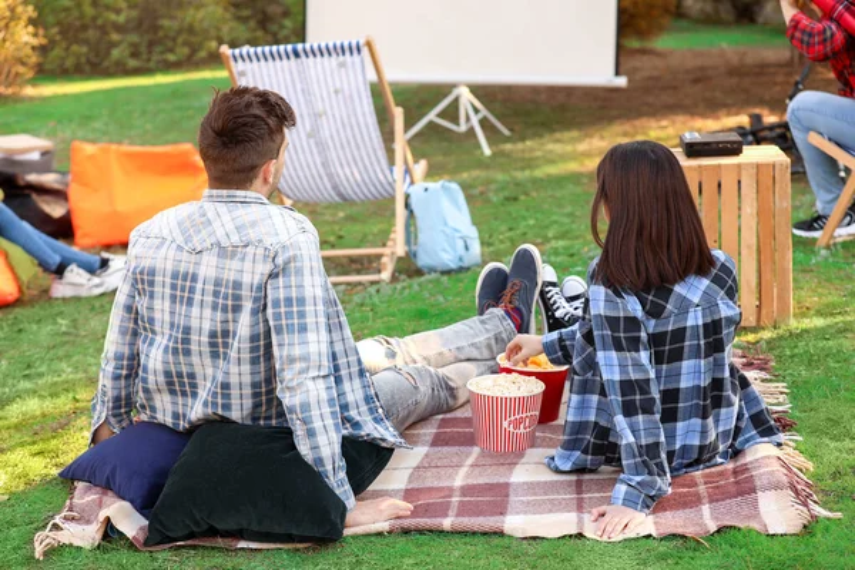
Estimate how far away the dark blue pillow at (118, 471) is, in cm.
294.5
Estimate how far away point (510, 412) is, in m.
3.324
